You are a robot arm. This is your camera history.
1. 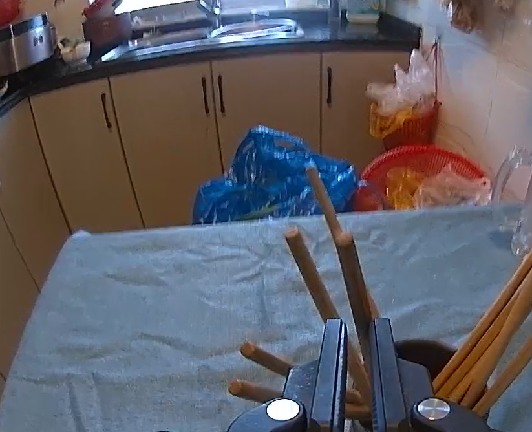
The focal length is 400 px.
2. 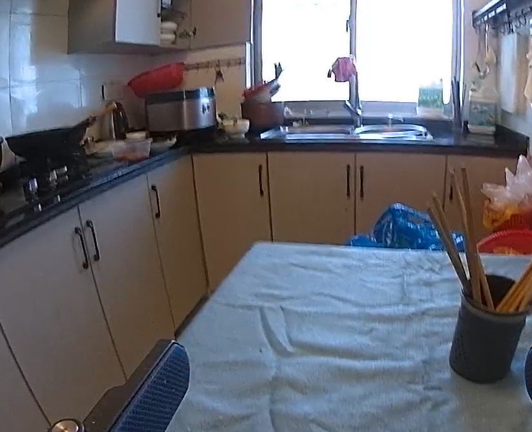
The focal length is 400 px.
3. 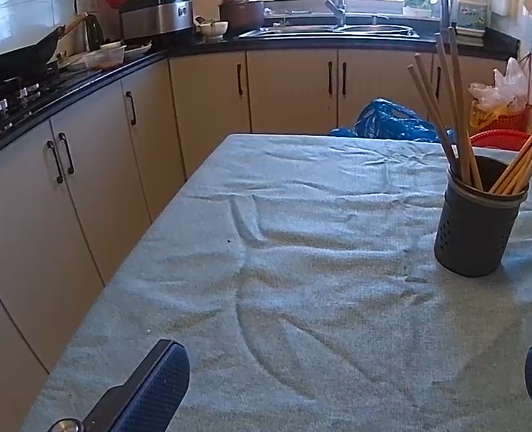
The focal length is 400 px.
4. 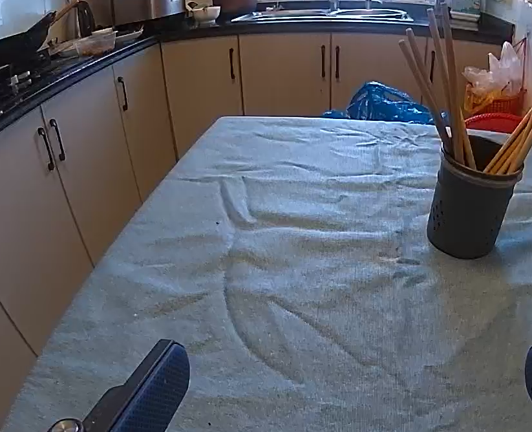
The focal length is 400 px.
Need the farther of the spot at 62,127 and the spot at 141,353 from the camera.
The spot at 62,127
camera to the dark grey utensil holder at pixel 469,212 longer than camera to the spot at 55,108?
No
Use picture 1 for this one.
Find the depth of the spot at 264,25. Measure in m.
1.5 m
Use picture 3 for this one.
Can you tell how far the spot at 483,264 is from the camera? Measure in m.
0.3 m
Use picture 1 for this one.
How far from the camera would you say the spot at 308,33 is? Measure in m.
1.3 m
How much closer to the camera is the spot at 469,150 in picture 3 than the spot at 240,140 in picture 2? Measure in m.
1.5 m
